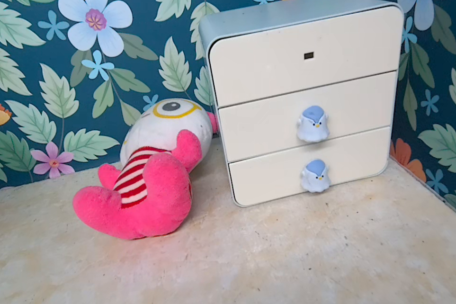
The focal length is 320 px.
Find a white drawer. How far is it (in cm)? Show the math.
Position in the image: (259, 63)
Edges: (212, 75), (401, 34)
Size in pixels = sqrt((401 - 212)^2 + (75 - 34)^2) = 193 px
Actual size ≈ 17.7 cm
Depth = focal length * actual size / size in pixels = 320 * 17.7 / 193 = 29.3 cm
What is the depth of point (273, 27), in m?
0.268
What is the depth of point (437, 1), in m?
0.348
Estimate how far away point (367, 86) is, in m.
0.311
